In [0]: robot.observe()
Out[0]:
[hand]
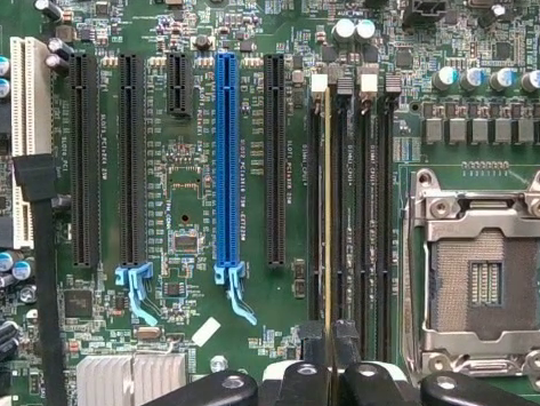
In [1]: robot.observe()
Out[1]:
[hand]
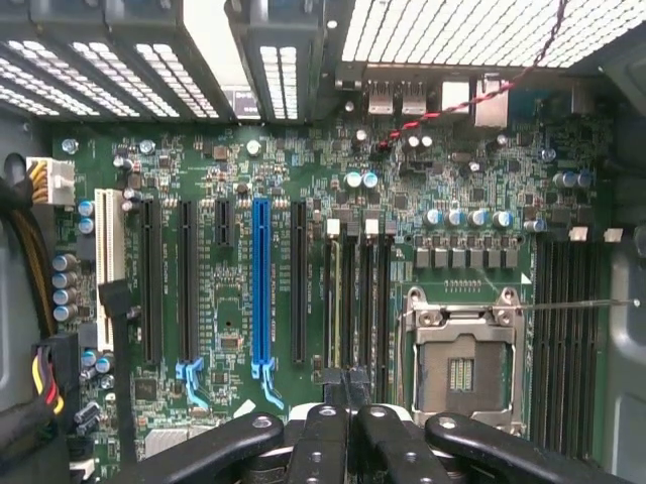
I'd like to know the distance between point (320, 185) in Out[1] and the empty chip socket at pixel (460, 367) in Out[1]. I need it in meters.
approximately 0.135 metres
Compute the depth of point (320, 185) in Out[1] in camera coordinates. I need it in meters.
approximately 0.227 metres
